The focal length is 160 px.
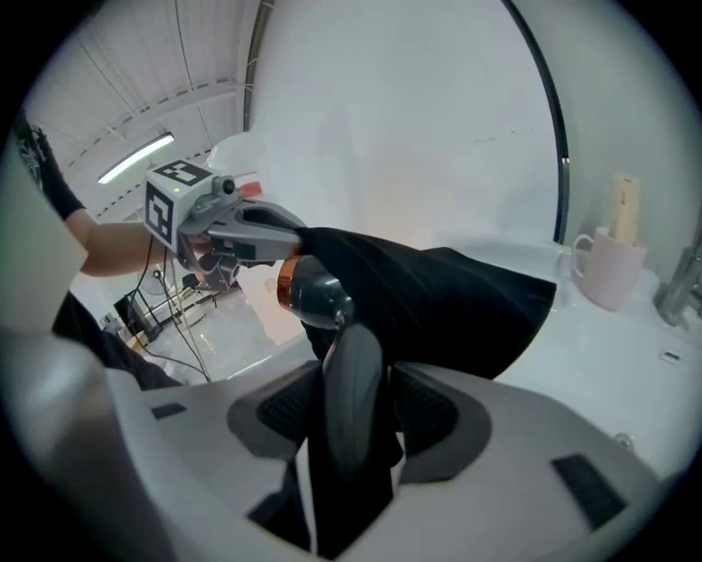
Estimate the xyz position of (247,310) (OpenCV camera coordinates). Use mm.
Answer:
(-1581, 467, 2205)

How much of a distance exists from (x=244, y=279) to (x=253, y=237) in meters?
0.54

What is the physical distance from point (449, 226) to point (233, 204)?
0.42 m

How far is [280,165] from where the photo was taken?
2.897 feet

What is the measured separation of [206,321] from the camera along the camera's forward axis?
216.6 centimetres

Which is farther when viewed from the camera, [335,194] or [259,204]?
[335,194]

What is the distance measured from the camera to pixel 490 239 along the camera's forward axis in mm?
284

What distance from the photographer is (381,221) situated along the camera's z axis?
21.77 inches

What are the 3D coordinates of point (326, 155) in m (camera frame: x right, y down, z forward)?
(-0.122, -0.552, 0.637)

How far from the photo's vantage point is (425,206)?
1.285 feet

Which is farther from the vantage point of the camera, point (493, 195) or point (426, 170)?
point (426, 170)

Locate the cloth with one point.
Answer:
(439, 289)

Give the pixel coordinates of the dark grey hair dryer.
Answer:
(342,396)

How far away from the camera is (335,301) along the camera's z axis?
0.12m

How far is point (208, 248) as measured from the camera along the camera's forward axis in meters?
0.14

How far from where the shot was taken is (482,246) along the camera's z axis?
307mm

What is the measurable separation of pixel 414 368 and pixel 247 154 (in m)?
0.82

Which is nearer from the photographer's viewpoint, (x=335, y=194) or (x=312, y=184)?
(x=335, y=194)

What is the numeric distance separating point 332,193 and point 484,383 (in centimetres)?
82.6
